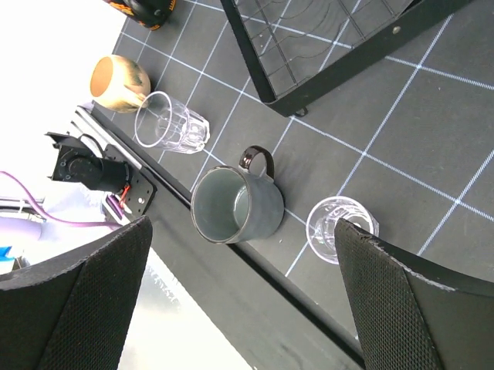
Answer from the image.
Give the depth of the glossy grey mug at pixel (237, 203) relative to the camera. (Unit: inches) 17
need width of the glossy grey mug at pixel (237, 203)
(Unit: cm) 11
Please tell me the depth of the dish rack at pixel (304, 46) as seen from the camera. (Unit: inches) 16
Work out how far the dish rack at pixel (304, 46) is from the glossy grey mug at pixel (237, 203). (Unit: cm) 24
